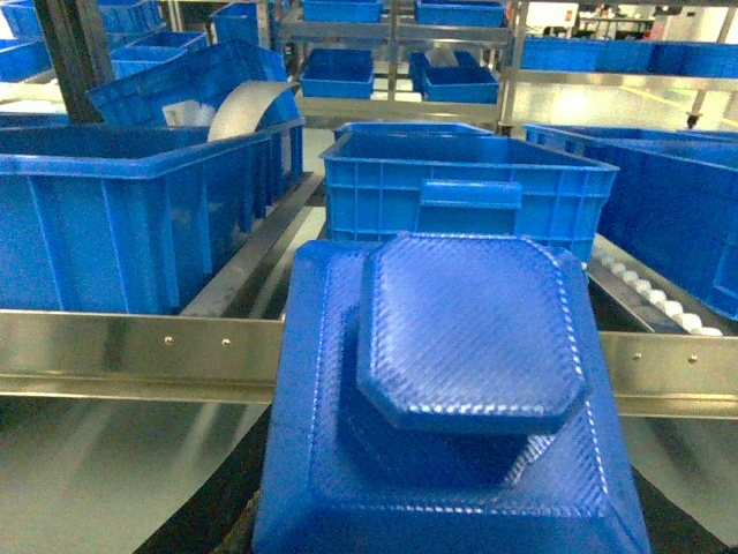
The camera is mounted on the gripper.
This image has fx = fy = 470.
> How far do you reckon the spot at (135, 302) is from the spot at (234, 267) in centimeters? Just the number.
15.3
> How distant is the spot at (582, 428) from the spot at (211, 50) in centimeters? Just the number.
95.3
> I'm trying to figure out if the spot at (299, 371) or the spot at (234, 267) is closer to the camera. Which?
spot at (299, 371)
> What is the direct line distance between the spot at (499, 313) and the spot at (299, 371) in centimeters? Just the number.
2.8
> What distance is the spot at (211, 50) from the camera at in centimeters? Just the number.
83.5
